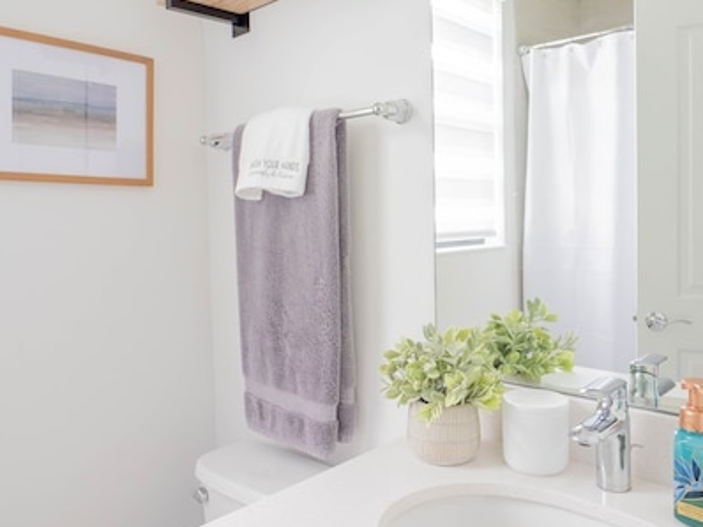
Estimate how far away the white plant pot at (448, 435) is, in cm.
90.9
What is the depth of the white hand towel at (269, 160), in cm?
122.9
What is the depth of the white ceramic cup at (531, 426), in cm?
87.4
